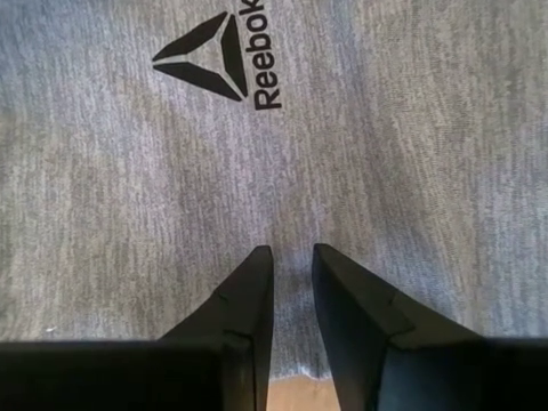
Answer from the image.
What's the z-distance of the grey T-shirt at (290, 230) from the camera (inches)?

4.3in

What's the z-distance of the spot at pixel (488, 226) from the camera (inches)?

4.2in

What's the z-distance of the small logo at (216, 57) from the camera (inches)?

4.4in

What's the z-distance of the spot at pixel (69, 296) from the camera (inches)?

4.0in

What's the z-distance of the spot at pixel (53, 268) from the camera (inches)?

4.0in

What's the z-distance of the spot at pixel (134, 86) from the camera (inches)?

4.3in

